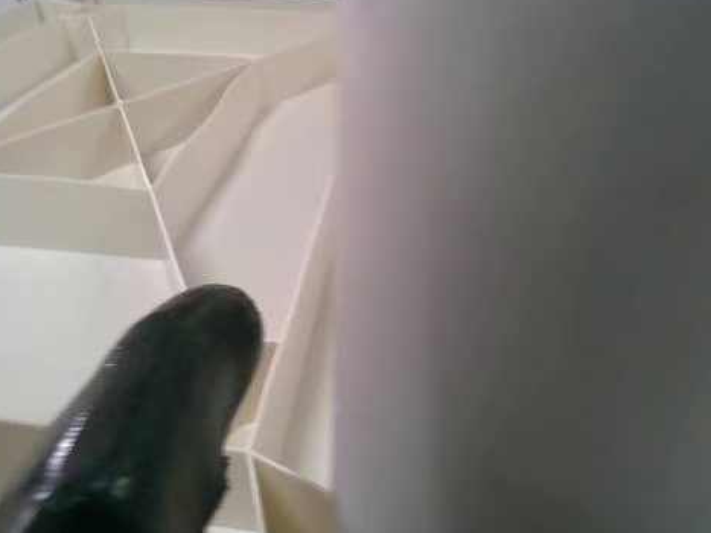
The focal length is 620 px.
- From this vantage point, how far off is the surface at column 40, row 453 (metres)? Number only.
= 0.06
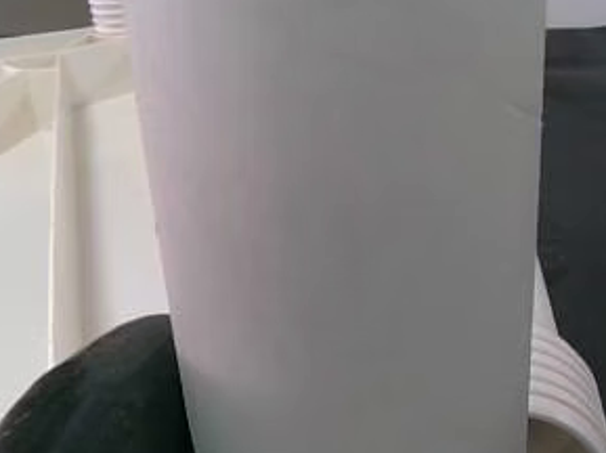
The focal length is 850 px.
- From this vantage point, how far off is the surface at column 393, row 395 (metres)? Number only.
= 0.07
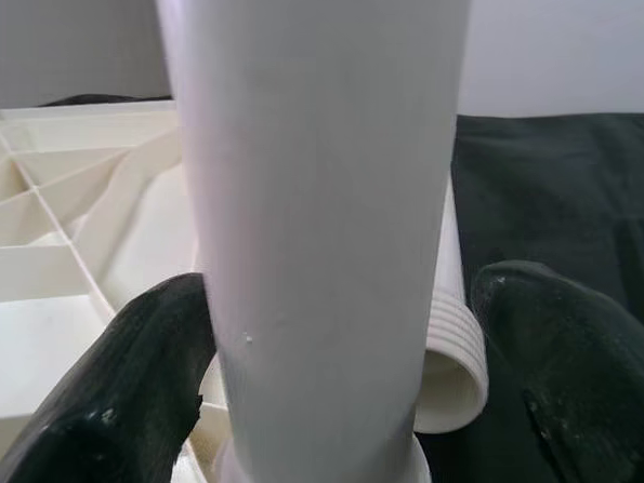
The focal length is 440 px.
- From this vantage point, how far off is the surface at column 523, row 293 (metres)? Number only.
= 0.08
